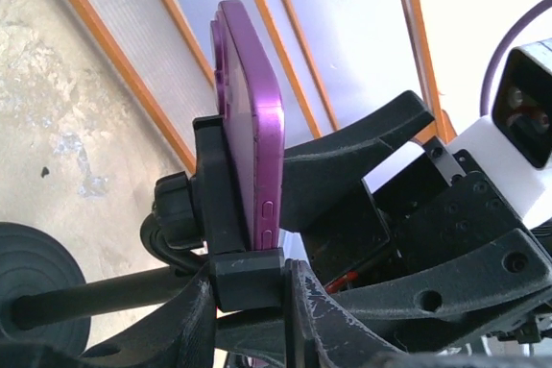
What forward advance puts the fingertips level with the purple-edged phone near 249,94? I'd say 6 millimeters.
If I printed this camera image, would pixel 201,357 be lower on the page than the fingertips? Yes.
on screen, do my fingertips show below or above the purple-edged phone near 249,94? The fingertips appear below the purple-edged phone near 249,94 in the image.
